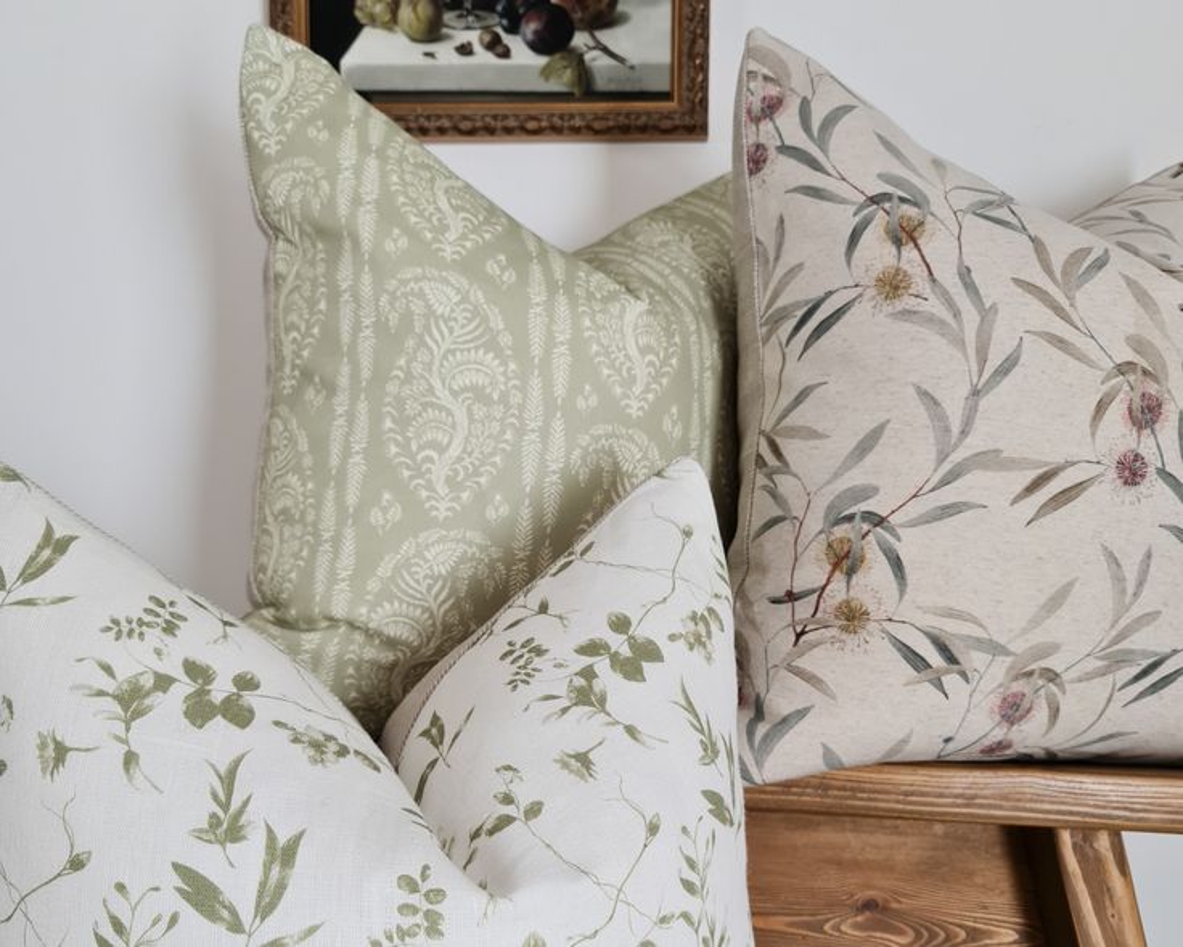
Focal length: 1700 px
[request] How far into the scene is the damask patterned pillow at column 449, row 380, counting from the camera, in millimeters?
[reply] 1091 mm.
